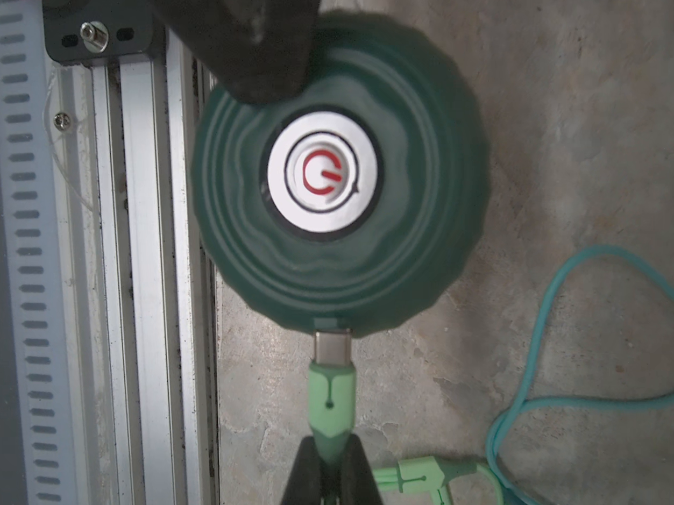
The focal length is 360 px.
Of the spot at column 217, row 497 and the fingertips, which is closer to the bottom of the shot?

the spot at column 217, row 497

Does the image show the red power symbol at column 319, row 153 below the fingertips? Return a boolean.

false

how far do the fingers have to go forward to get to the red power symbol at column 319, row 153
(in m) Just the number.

0.016

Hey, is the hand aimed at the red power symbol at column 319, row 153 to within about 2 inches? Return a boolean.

false

